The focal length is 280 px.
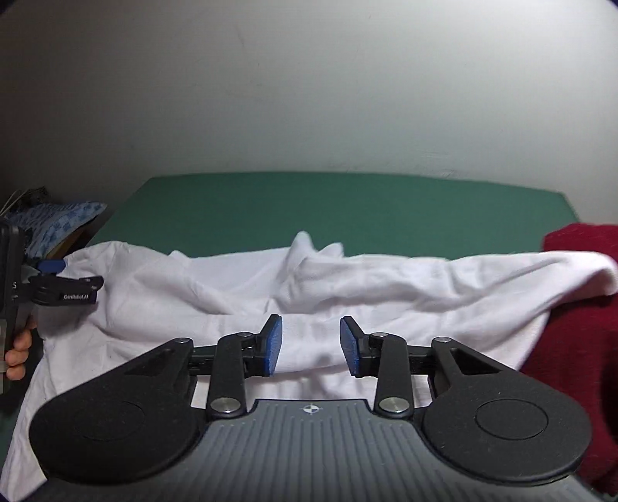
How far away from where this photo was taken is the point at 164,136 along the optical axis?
453 mm

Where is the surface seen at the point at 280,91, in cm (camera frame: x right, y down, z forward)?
(-4.3, -22.6, 36.1)

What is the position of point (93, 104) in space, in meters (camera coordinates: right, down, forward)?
(-0.459, -0.311, 0.418)

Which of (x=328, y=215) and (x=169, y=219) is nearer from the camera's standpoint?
(x=328, y=215)

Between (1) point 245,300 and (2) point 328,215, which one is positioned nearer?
(1) point 245,300

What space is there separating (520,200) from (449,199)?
0.384 feet

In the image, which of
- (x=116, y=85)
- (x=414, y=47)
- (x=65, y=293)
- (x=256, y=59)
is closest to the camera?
(x=65, y=293)

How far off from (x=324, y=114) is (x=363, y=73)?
83mm

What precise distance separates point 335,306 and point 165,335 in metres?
0.143

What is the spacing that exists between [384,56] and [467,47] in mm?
112

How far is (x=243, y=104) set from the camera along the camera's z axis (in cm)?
38.6

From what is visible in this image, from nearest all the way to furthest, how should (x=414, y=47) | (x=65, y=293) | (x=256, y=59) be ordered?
(x=65, y=293) < (x=414, y=47) < (x=256, y=59)

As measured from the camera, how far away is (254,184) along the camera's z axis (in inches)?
16.64

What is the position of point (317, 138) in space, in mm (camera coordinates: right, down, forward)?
(10, -166, 403)

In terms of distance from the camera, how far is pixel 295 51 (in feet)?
1.033

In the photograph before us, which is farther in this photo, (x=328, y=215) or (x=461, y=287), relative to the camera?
(x=328, y=215)

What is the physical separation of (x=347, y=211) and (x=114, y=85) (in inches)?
19.59

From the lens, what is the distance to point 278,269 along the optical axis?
0.268 meters

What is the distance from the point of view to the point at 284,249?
0.295m

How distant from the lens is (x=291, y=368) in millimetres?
185

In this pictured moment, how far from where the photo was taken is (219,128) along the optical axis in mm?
422

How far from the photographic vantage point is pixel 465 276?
228 millimetres

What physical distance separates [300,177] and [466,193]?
0.787ft
